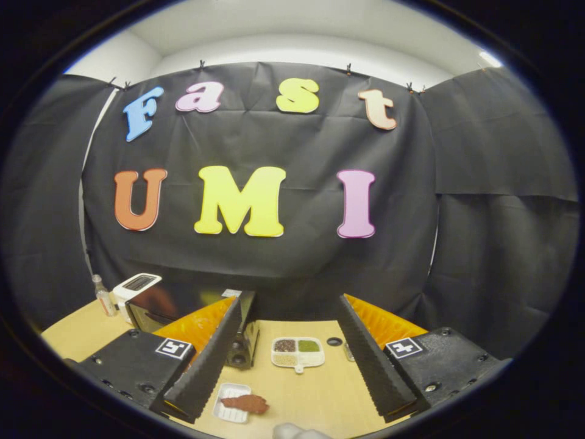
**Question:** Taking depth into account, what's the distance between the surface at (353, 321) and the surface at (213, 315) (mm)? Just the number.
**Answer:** 91

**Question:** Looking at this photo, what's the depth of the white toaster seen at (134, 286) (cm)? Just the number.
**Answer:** 46.9

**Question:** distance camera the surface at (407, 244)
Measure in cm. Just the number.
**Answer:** 74.1

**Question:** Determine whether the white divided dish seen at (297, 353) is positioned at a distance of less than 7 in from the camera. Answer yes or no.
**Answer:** No

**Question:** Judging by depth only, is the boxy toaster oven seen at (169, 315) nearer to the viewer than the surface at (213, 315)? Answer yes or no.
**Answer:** No

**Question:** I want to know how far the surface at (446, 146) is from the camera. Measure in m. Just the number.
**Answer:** 0.632

